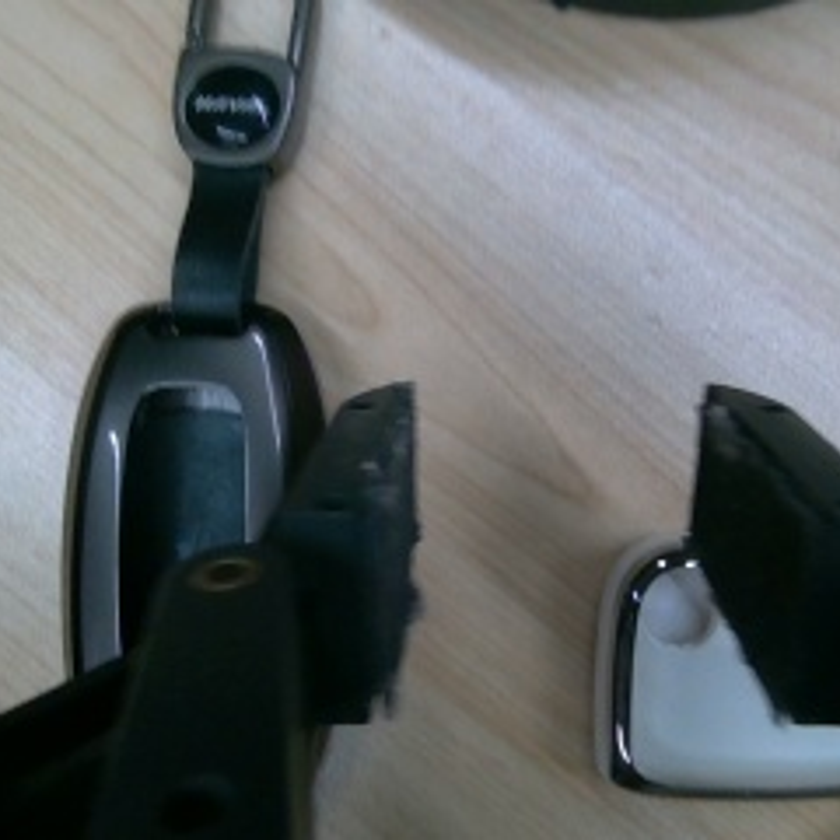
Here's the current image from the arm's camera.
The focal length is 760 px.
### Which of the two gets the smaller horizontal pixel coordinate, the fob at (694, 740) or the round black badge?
The round black badge.

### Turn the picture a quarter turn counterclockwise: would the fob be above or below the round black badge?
Above.

